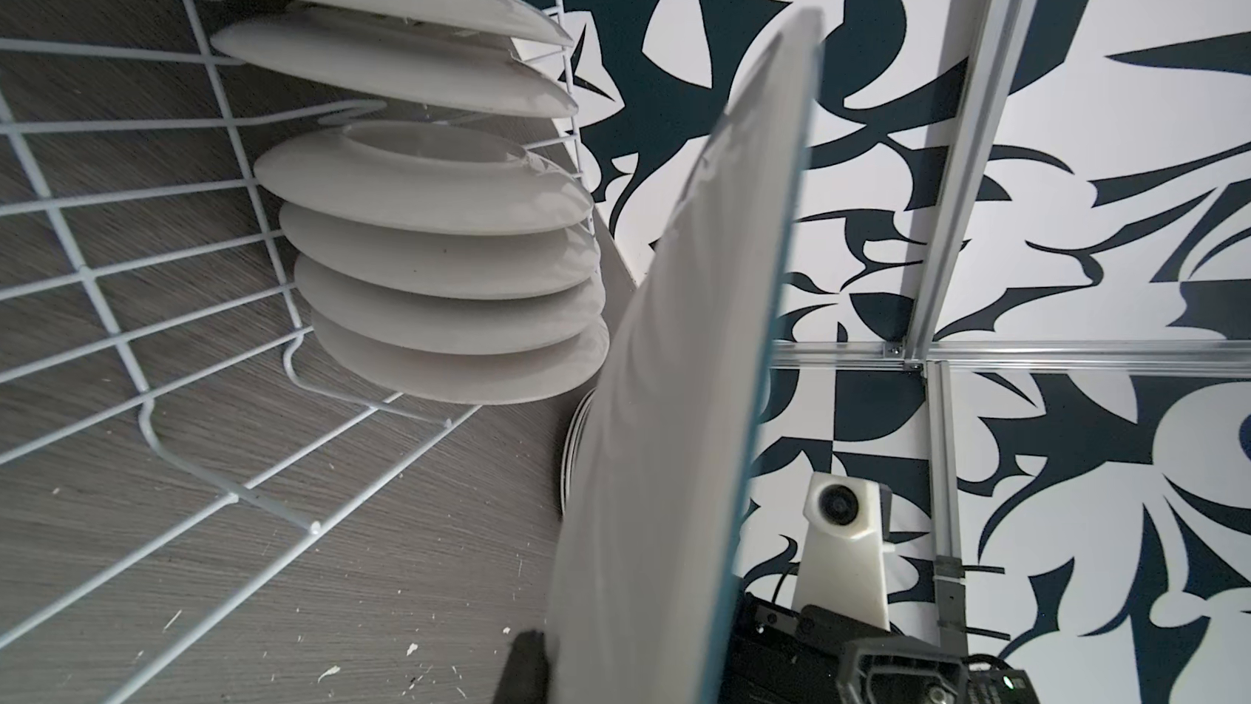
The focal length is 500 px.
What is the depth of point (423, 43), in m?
0.208
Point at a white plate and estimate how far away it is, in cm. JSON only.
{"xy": [401, 174], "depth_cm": 22.7}
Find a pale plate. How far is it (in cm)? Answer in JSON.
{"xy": [401, 319], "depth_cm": 23.1}
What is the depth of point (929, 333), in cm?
75.4
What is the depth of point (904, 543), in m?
0.763
